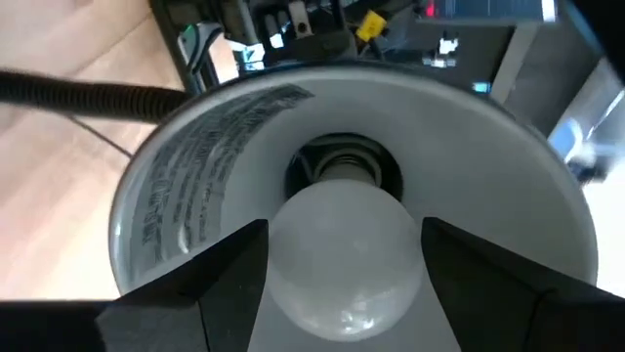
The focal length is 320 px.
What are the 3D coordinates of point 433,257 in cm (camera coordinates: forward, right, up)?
(9.7, 3.5, -2.4)

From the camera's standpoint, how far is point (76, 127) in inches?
12.73

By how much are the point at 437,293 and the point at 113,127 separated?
1.322 feet

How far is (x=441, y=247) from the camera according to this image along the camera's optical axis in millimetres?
91

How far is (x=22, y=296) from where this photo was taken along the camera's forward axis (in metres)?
0.289

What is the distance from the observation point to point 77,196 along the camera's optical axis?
1.091 ft

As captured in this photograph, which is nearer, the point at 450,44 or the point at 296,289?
the point at 296,289

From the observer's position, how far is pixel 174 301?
0.056m

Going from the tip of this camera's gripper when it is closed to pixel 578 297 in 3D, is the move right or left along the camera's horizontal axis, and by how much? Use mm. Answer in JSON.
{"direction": "right", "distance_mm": 36}

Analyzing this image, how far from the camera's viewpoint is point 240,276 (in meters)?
0.078

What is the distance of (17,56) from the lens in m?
0.264

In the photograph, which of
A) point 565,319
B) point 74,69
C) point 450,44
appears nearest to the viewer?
point 565,319

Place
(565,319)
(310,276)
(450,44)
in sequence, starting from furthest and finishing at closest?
(450,44) → (310,276) → (565,319)

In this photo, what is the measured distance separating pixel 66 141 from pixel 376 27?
35.0 centimetres

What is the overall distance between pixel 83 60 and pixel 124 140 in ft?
0.329

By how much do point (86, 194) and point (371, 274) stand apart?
362 millimetres

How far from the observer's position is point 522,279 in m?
0.064

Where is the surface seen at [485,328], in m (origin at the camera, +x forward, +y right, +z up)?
(0.073, 0.039, -0.034)

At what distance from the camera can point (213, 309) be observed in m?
0.063

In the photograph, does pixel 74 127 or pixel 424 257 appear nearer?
pixel 424 257

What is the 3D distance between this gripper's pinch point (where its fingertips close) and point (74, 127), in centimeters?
34.4

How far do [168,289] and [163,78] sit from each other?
46.4 cm

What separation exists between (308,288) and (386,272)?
0.026 meters

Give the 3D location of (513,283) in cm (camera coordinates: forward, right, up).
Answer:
(6.3, 3.9, -2.1)

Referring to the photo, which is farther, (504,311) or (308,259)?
(308,259)

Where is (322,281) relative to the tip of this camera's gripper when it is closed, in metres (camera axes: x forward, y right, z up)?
(-0.007, -0.009, -0.015)

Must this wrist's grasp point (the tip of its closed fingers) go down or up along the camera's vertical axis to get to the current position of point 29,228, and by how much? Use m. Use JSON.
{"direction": "down", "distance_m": 0.027}
